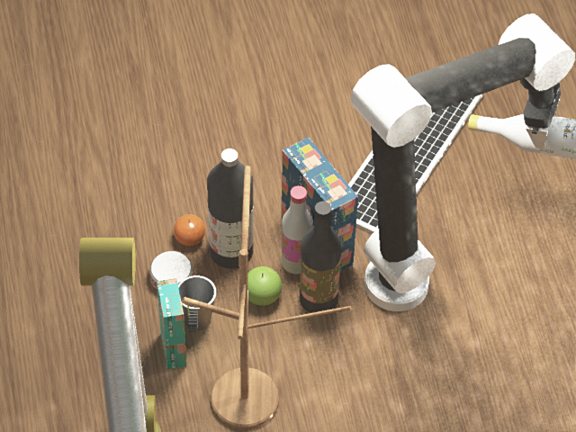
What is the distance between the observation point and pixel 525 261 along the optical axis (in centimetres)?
368.1

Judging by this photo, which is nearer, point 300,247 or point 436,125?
point 300,247

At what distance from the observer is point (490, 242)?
3.71m

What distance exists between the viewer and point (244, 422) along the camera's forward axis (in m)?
3.44

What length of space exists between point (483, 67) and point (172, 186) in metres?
0.82

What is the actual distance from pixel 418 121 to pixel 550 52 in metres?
0.33

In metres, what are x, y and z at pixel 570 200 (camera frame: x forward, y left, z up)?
(3.772, -0.578, 0.032)

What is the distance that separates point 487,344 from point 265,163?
0.61m

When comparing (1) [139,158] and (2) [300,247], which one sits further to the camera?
(1) [139,158]

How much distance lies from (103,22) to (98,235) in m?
0.57

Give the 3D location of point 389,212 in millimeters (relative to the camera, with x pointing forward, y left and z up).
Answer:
(3364, -185, 6)

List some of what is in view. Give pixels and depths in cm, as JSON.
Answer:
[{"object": "cup", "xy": [199, 292], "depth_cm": 356.7}]

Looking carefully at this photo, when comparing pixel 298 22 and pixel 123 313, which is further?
pixel 298 22

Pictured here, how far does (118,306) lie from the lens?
8.972ft

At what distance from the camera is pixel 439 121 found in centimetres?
386.6

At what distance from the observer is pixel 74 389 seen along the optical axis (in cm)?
349.3

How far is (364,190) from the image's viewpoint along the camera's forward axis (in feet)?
12.33

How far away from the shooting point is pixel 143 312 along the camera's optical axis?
3.60 metres
